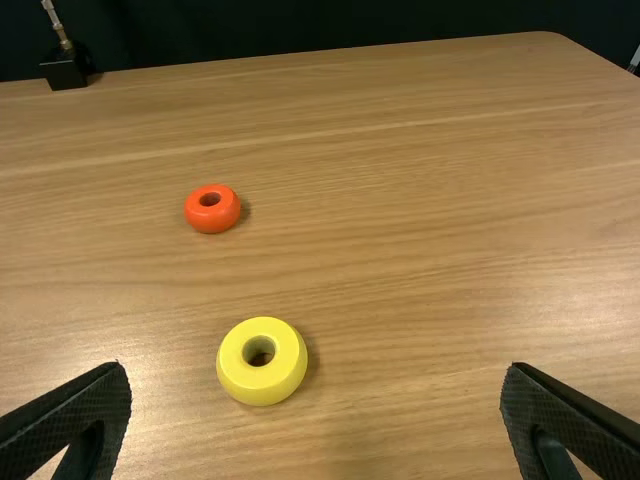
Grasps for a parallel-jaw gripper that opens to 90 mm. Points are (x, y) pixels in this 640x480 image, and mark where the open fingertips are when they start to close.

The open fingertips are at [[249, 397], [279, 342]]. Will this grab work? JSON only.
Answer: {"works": false, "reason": "too_narrow"}

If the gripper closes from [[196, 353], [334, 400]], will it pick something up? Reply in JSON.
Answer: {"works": true}

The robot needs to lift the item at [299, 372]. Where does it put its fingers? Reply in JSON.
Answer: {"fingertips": [[203, 389], [323, 349]]}

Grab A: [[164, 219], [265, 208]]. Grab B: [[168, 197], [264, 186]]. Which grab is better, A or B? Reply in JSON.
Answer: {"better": "A", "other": "slips"}

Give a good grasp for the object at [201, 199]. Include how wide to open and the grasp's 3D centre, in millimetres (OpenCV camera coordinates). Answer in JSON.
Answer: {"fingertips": [[173, 225], [253, 204]], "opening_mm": 65, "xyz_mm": [-79, -22, 310]}

